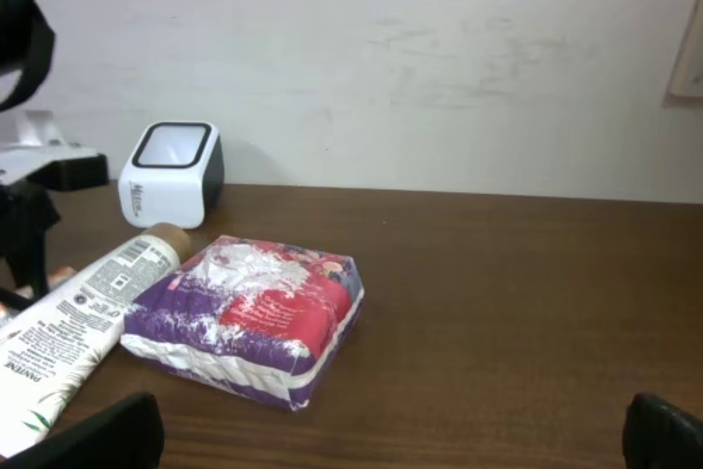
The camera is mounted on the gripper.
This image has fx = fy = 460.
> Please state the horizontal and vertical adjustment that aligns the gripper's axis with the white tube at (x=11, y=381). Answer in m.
Move the gripper 0.224 metres to the left and 0.111 metres down.
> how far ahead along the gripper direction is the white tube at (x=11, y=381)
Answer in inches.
Around 5.5 inches forward.
